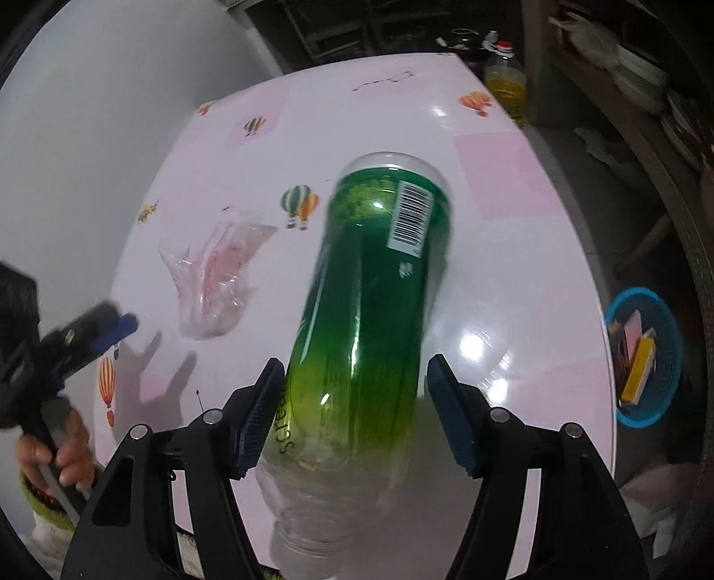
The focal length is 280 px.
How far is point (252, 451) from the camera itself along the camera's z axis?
6.8cm

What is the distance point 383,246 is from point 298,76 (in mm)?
455

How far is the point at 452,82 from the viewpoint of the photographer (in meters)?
0.236

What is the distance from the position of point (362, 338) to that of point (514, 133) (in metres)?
0.232

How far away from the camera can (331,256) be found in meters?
0.114

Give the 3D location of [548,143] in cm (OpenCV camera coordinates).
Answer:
(69.8, -54.4, 68.8)

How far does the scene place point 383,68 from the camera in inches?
11.45

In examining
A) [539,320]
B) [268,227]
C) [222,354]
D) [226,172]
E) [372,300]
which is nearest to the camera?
[372,300]

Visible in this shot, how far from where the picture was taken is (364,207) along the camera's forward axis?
0.114m

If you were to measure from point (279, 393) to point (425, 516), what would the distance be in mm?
110

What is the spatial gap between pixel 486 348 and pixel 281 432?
0.114 metres

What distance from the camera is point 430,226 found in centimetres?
11.6

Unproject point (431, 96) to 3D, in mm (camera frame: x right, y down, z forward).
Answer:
(85, -216, 233)

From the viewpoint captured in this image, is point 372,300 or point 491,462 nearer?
point 491,462

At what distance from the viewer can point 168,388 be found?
20.1 centimetres

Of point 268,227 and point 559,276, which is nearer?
point 559,276

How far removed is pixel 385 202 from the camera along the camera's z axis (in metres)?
0.114

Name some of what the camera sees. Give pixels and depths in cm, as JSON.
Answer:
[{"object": "bottle", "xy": [370, 321], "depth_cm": 10.1}]
